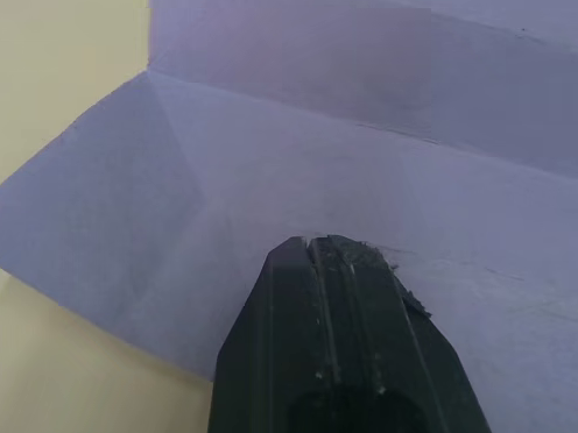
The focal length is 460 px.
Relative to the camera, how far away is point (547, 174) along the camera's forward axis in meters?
0.12

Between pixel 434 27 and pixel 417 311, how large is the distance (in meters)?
0.08

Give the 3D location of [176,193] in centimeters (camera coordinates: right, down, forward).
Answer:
(-2.5, -0.5, 10.0)

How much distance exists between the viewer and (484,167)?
119 millimetres

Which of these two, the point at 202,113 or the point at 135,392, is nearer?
the point at 135,392

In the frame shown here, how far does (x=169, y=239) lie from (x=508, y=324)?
73 mm

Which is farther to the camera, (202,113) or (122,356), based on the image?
(202,113)

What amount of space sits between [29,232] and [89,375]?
0.03 metres

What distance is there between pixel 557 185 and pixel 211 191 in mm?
88

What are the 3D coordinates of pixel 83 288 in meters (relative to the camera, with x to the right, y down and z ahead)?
(-0.037, 0.013, 0.082)

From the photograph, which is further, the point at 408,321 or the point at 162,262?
the point at 162,262

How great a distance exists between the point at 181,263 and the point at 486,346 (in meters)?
0.06

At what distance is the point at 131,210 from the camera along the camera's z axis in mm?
94

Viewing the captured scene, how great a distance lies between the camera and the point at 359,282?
68 millimetres

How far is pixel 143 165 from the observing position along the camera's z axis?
0.10m

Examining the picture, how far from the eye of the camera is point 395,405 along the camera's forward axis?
0.05m

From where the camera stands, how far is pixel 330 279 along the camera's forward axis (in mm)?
69

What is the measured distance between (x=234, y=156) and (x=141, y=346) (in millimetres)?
49

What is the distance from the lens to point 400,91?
120mm

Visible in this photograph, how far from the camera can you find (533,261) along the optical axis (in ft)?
0.34

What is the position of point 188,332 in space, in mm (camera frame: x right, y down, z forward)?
(-18, 21, 84)
